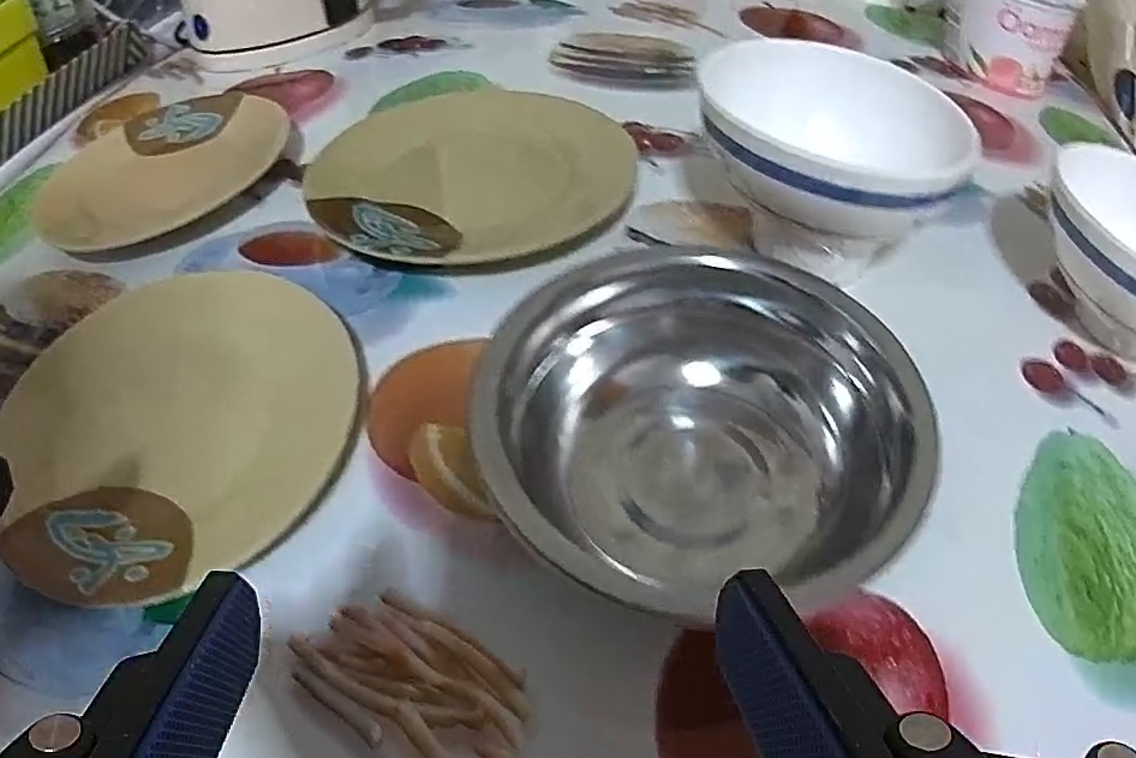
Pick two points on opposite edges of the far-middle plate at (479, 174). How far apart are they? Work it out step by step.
Real size ≈ 14.8 cm
Opposite edges: (309, 209), (635, 148)
Size in the image = √((635 − 309)² + (209 − 148)²) = 332 px
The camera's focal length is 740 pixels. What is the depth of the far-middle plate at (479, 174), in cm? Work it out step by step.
Depth = focal length × real size / size in the image = 740 × 14.8 / 332 = 33.0 cm
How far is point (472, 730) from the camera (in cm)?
17.4
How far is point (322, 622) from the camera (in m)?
0.20
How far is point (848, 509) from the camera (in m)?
0.18
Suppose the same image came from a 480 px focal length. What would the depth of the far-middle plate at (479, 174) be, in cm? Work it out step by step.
Depth = focal length × real size / size in the image = 480 × 14.8 / 332 = 21.4 cm
